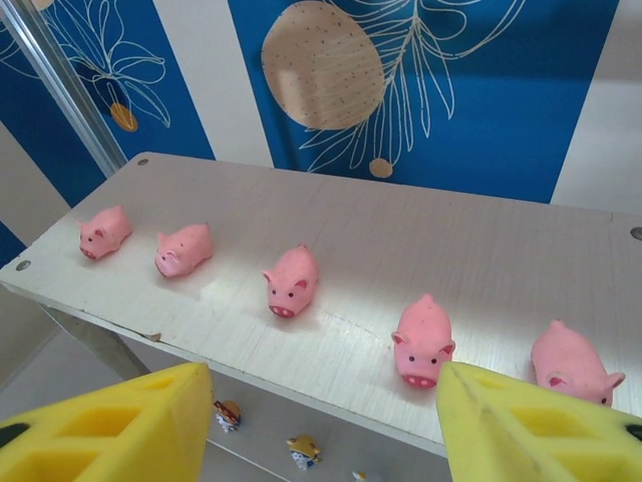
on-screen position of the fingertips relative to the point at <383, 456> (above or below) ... Above.
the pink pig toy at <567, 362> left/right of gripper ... Right.
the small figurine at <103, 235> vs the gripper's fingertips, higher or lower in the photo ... Higher.
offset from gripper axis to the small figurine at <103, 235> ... Left by 0.181 m / down by 0.068 m.
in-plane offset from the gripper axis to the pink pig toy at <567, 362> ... Right by 0.118 m / down by 0.064 m.
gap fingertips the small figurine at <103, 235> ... 0.292 m.
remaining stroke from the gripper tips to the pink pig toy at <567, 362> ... 0.074 m.
